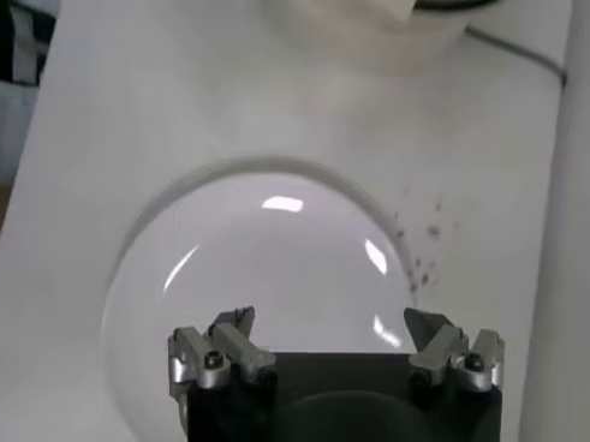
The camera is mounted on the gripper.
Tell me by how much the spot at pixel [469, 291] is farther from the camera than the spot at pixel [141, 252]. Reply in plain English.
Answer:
About 7.6cm further away.
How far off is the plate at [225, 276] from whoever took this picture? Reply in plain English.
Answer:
The camera is 41.7cm from the plate at [225, 276].
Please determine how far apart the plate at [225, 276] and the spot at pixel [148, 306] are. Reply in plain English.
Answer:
Somewhere around 8.0cm.
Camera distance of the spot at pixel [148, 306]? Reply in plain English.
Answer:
About 39.8cm.
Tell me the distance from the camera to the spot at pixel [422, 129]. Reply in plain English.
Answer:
Around 46.8cm.
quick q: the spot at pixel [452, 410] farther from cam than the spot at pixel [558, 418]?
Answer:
Nope.
